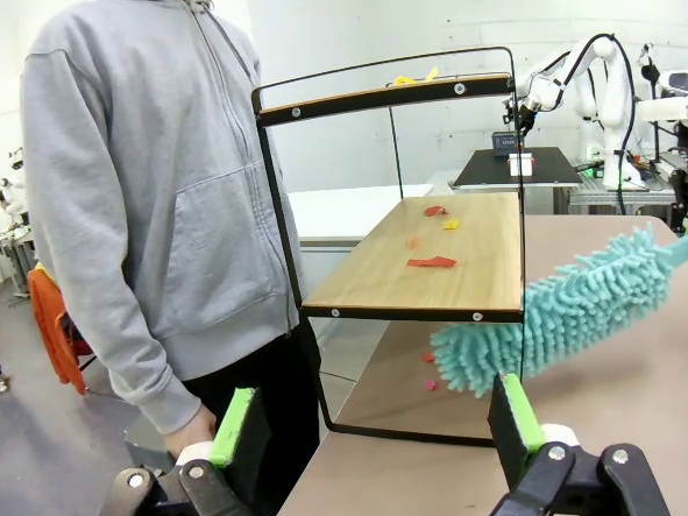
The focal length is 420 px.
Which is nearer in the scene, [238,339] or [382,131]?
[238,339]

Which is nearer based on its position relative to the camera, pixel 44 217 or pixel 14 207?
pixel 44 217

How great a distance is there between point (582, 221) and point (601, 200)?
1016 millimetres

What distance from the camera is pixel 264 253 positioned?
0.61 meters

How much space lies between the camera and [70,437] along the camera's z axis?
159.7 centimetres

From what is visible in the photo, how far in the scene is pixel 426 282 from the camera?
1.286 ft

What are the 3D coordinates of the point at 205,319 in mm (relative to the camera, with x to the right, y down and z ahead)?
(-186, 82, 542)

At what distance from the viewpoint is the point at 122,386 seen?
0.46 metres

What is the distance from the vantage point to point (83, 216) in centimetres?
40.3

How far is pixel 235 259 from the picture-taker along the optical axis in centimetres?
57.5

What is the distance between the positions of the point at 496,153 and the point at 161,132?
228.8 centimetres

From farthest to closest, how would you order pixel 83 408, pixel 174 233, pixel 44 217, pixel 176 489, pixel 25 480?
pixel 83 408 → pixel 25 480 → pixel 174 233 → pixel 44 217 → pixel 176 489

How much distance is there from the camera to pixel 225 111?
1.841 feet

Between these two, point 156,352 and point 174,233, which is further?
point 174,233

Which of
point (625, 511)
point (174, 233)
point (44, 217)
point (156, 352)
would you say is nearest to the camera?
point (625, 511)

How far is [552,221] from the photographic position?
3.158ft

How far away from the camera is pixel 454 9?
3065mm

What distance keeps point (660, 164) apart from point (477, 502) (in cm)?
237.7

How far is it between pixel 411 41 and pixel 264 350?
337.8 centimetres

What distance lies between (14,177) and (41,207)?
4.37 meters

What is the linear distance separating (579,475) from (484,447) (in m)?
0.34

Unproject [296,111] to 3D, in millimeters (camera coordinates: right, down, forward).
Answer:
(-38, -116, 318)

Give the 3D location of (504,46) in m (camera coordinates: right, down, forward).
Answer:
(1.337, -1.772, 3.045)
